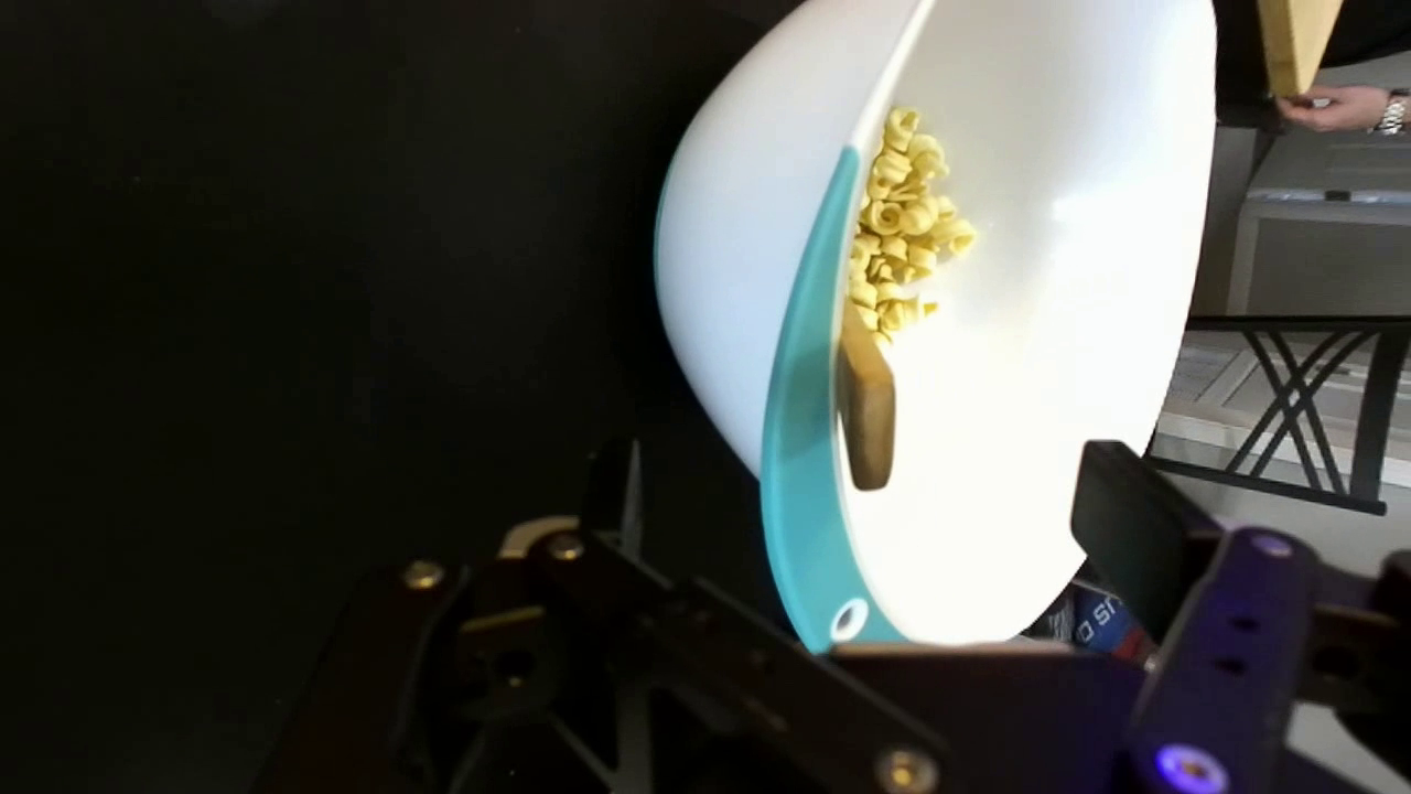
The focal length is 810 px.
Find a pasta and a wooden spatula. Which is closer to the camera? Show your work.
Pasta: at (913, 227), depth ≈ 42.0 cm
Wooden spatula: at (864, 373), depth ≈ 16.6 cm
Comparison: 16.6 < 42.0
Closer to the camera: wooden spatula
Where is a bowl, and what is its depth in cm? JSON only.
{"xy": [1061, 89], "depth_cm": 38.3}
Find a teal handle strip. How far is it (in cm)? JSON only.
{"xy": [820, 582], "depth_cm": 23.0}
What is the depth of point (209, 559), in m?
0.262
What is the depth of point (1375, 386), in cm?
161.2
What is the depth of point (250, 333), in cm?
25.7
